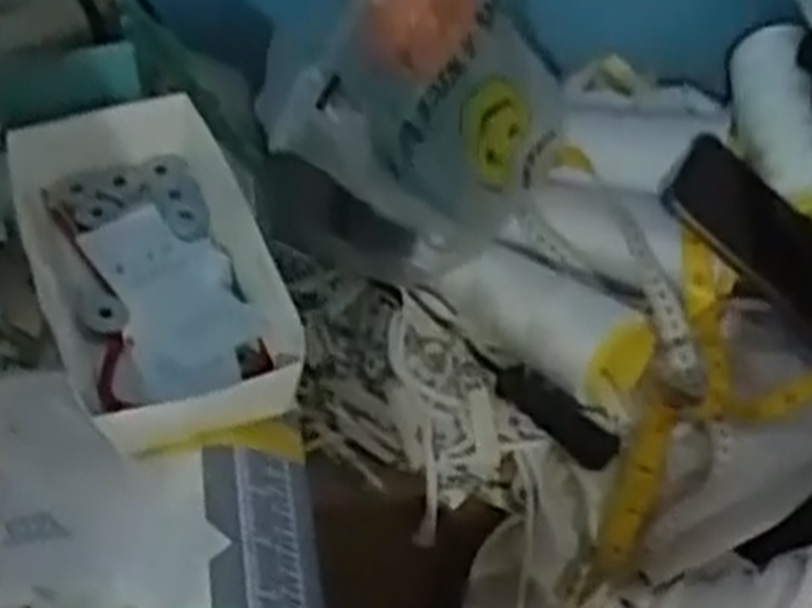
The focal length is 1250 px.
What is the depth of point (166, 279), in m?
0.533
